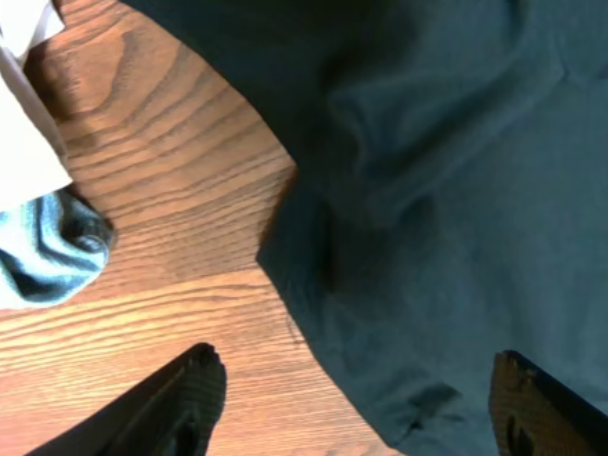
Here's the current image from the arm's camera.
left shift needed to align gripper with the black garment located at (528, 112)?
no
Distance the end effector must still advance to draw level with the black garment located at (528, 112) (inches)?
4.3 in
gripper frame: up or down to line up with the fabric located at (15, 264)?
down
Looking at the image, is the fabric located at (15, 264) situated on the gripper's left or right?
left
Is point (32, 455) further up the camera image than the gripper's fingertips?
no
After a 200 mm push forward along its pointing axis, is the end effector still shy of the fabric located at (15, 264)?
no
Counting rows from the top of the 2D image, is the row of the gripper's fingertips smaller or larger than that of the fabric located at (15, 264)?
larger
